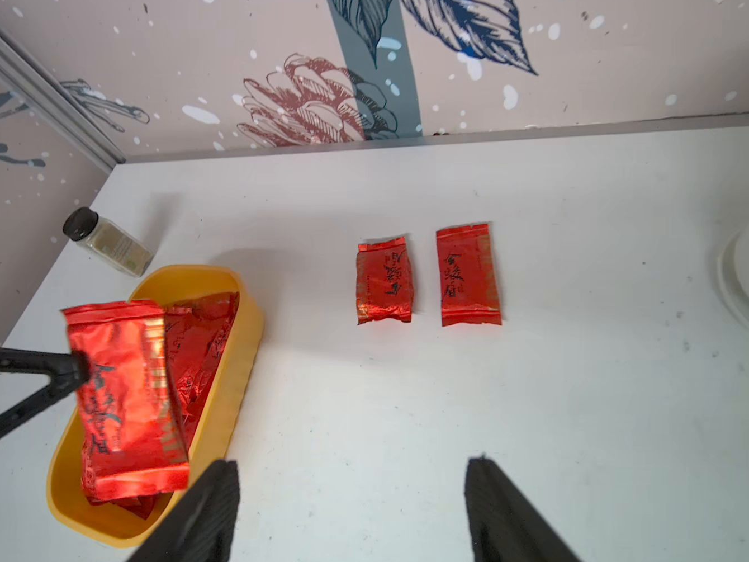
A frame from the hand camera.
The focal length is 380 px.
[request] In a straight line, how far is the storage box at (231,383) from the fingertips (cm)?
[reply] Roughly 30.5 cm
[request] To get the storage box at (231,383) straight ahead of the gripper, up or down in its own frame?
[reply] Down
